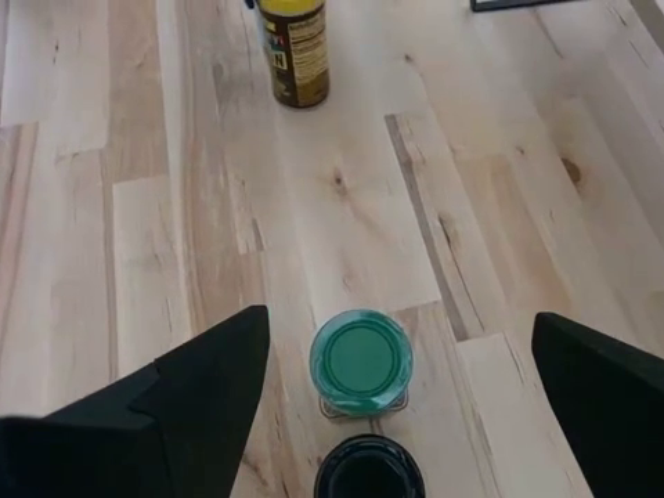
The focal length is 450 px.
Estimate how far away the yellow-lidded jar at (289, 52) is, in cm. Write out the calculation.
Physical span ≈ 4.4 cm
Opposite edges: (267, 54), (327, 51)
Span in pixels = √((327 − 267)² + (54 − 51)²) = 60 px
Depth = focal length × physical span / span in pixels = 450 × 4.4 / 60 = 33.0 cm
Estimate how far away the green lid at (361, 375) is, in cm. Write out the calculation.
Physical span ≈ 4.4 cm
Opposite edges: (361, 310), (361, 414)
Span in pixels = 414 − 310 = 104 px
Depth = focal length × physical span / span in pixels = 450 × 4.4 / 104 = 19.0 cm
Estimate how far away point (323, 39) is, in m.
0.325
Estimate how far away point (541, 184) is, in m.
0.357
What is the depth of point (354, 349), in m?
0.196
